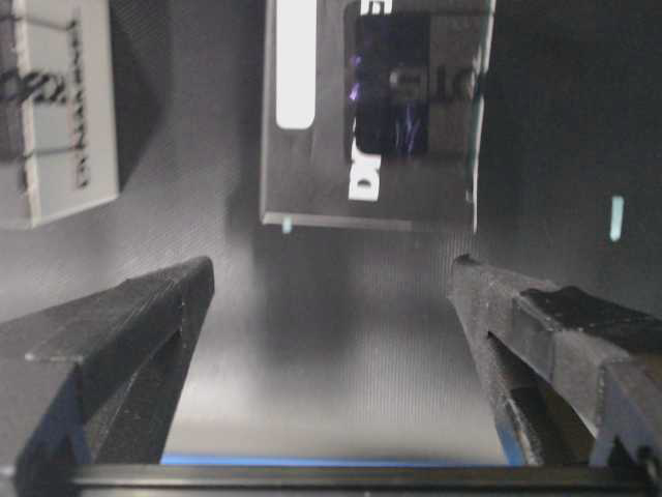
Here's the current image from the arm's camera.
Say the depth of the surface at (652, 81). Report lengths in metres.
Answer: 0.190 metres
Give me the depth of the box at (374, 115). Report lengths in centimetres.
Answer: 19.5 centimetres
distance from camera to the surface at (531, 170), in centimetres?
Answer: 19.7 centimetres
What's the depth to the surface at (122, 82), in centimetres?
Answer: 19.8 centimetres
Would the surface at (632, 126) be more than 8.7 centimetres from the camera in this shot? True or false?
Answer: true
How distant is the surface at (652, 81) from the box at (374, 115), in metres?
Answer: 0.079 metres
